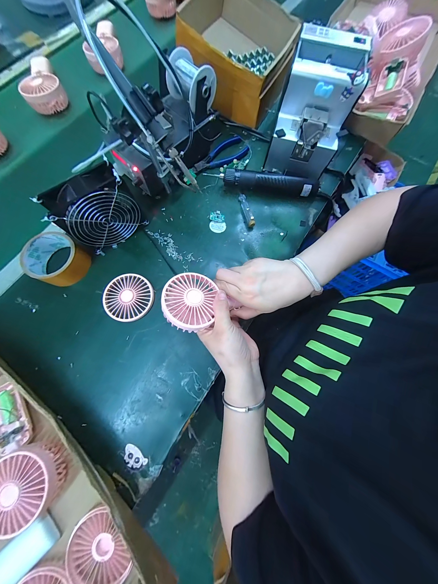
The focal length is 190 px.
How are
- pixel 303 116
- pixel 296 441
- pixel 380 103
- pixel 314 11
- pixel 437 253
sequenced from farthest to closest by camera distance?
pixel 314 11 > pixel 380 103 > pixel 303 116 > pixel 437 253 > pixel 296 441

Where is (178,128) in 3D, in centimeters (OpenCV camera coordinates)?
(-7.7, -31.1, 35.6)

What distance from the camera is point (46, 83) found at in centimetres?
42.8

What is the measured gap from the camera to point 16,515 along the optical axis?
23.3 cm

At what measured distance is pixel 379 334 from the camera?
196 millimetres

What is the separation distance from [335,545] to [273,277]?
24.0 cm

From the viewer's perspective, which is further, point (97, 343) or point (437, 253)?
point (97, 343)

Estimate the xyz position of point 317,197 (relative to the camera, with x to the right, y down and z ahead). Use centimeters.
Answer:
(21.3, -20.3, 40.2)

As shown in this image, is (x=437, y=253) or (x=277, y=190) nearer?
(x=437, y=253)

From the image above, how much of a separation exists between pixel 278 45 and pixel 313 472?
0.82 metres

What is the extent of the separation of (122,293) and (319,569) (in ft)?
1.23

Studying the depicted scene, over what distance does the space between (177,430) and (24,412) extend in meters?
0.23

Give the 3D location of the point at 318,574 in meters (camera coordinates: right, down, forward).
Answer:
(0.071, 0.200, 0.132)

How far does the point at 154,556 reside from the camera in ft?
0.80

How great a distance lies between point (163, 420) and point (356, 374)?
284mm

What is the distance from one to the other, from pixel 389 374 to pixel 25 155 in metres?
0.79

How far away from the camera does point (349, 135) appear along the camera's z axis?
44.4 cm

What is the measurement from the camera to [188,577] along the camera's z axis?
71.7 cm

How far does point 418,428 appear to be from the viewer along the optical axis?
14.0 cm

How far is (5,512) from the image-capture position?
0.24 metres

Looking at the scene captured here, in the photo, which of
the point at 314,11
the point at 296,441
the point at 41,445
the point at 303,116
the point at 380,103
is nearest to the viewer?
the point at 296,441

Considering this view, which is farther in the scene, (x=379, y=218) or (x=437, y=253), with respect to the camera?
(x=379, y=218)

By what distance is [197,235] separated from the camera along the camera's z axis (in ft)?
1.25
